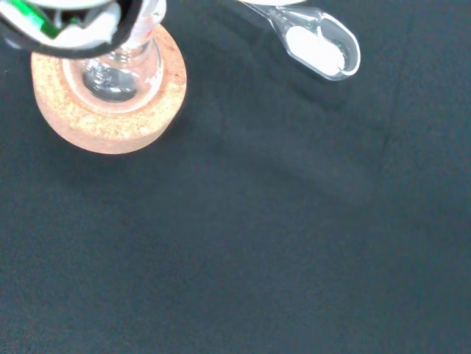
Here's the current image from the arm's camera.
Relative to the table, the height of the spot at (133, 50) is 2.2 in.
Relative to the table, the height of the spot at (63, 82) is 1.1 in.
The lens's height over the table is 10.1 in.
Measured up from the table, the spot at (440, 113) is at 0.0 in.
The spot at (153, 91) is 1.2 in above the table.
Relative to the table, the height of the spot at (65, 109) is 1.1 in.
